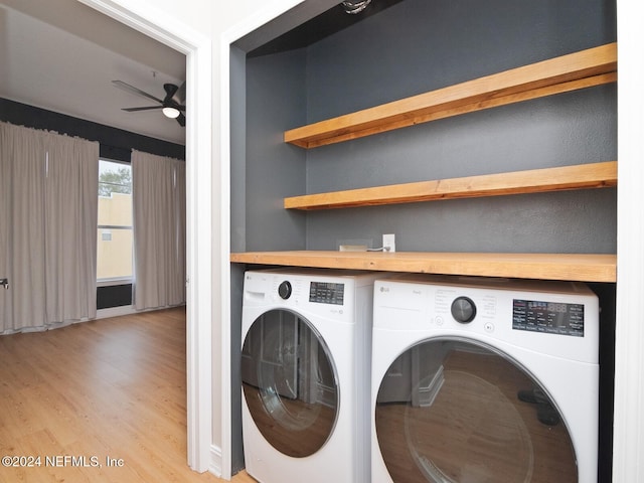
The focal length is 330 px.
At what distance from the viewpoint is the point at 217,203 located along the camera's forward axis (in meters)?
1.54

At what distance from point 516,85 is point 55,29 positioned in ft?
10.1

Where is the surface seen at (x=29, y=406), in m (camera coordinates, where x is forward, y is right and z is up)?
(2.17, -1.91, -1.08)

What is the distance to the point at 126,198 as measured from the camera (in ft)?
16.1

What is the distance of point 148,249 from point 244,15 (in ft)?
13.9

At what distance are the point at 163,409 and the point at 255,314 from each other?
1.29 m

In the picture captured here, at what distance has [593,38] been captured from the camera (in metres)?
1.27

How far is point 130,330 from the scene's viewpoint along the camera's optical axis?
157 inches

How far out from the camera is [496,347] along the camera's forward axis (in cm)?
88

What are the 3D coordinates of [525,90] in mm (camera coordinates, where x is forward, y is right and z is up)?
(1331, 820, 609)

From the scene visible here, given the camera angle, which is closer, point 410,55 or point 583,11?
point 583,11

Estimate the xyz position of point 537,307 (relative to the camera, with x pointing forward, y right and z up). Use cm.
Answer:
(85, 55, -17)

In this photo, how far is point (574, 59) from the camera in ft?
3.74

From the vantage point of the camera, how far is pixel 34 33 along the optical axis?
248 centimetres

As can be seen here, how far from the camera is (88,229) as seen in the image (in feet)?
14.1

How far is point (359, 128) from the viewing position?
5.68 ft

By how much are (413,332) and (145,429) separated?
1.77 metres

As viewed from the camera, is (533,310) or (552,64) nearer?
(533,310)

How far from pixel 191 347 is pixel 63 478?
0.80 meters

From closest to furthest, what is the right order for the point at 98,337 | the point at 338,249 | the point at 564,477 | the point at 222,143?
the point at 564,477 < the point at 222,143 < the point at 338,249 < the point at 98,337

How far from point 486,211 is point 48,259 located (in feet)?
15.5

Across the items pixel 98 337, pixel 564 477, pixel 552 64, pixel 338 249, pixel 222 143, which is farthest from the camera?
pixel 98 337

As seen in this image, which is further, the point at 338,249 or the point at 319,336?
the point at 338,249
